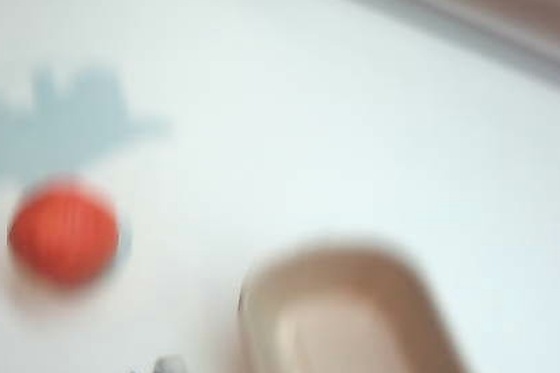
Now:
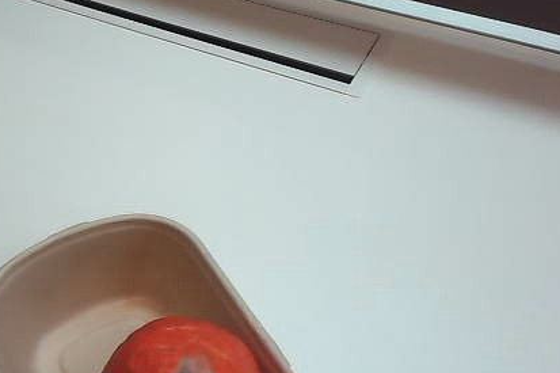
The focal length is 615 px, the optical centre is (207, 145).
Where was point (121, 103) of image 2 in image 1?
[367, 100]
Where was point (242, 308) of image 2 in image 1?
[456, 351]
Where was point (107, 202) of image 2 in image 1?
[345, 204]
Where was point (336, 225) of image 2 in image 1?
out of view
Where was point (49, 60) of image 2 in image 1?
[304, 45]
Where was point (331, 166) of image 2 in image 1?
out of view
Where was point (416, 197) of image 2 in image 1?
out of view
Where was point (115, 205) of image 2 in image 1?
[352, 207]
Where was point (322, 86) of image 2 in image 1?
out of view
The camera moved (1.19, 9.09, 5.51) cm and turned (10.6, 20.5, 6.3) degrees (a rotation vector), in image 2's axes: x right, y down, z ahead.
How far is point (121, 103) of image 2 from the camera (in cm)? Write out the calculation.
Same point in image 1: (367, 100)
Lens distortion: small
With the camera's turn undone = (367, 100) rotated by (-10.6, -20.5, -6.3) degrees = (144, 210)
Parallax in y = 210 - 103 = 107 px
Pixels from centre = 210 - 145 = 65 px
Depth = (focal length · move down - pixels from centre · move ahead) / parallax = (615 · 9.09 - 65 · 5.51) / 107 = (5590.35 - 358.15) / 107 = 5232.2 / 107 = 48.9 cm
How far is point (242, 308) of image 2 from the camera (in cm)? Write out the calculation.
Same point in image 1: (456, 351)
Lens distortion: small
With the camera's turn undone = (456, 351) rotated by (-10.6, -20.5, -6.3) degrees = (259, 447)
Parallax in y = 447 - 308 = 139 px
Pixels from centre = 447 - 145 = 302 px
Depth = (focal length · move down - pixels from centre · move ahead) / parallax = (615 · 9.09 - 302 · 5.51) / 139 = (5590.35 - 1664.02) / 139 = 3926.33 / 139 = 28.2 cm
